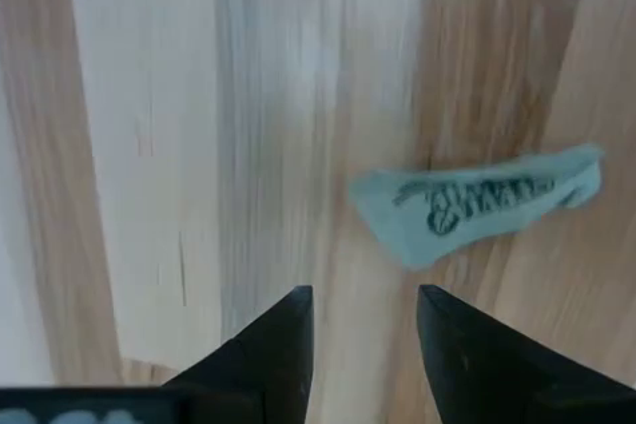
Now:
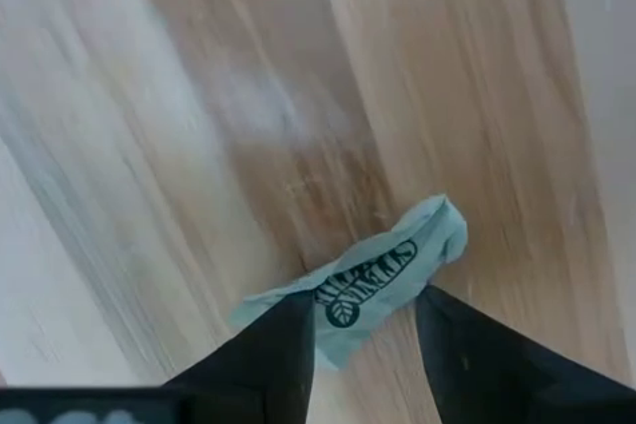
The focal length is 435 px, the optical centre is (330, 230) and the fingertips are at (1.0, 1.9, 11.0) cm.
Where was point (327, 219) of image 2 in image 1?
[473, 132]
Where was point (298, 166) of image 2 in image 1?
[476, 77]
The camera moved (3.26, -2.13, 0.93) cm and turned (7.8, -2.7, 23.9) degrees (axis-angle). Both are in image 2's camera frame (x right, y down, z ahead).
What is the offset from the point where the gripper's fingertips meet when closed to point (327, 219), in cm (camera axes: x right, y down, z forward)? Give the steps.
Same point in image 1: (473, 132)
Lens distortion: small
With the camera's turn undone = (473, 132) rotated by (-7.8, 2.7, -23.9) degrees = (451, 138)
Disparity in x = 451 - 327 = 124 px
Pixels from centre = 451 - 330 = 121 px
Depth = (focal length * move right - pixels from centre * move ahead) / disparity = (435 * 3.26 - 121 * 0.93) / 124 = (1418.1 - 112.53) / 124 = 1305.57 / 124 = 10.5 cm
Right of the camera = (x - centre x) * depth / focal length = (327 - 330) * 10.5 / 435 = -0.1 cm
Down from the camera = (y - centre y) * depth / focal length = (219 - 230) * 10.5 / 435 = -0.3 cm
From the fingertips = (right, down, depth) - fingertips = (-0.1, -0.3, 10.5) - (1.0, 1.9, 11.0) = (-1.1, -2.2, -0.5) cm
Between the fingers? no
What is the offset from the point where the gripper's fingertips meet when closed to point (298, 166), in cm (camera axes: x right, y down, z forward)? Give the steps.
Same point in image 1: (476, 77)
Lens distortion: small
With the camera's turn undone = (476, 77) rotated by (-7.8, 2.7, -23.9) degrees = (431, 90)
Disparity in x = 431 - 298 = 133 px
Pixels from centre = 431 - 330 = 101 px
Depth = (focal length * move right - pixels from centre * move ahead) / disparity = (435 * 3.26 - 101 * 0.93) / 133 = (1418.1 - 93.93) / 133 = 1324.17 / 133 = 10.0 cm
Right of the camera = (x - centre x) * depth / focal length = (298 - 330) * 10.0 / 435 = -0.7 cm
Down from the camera = (y - centre y) * depth / focal length = (166 - 230) * 10.0 / 435 = -1.5 cm
From the fingertips = (right, down, depth) - fingertips = (-0.7, -1.5, 10.0) - (1.0, 1.9, 11.0) = (-1.7, -3.4, -1.0) cm
Between the fingers? no
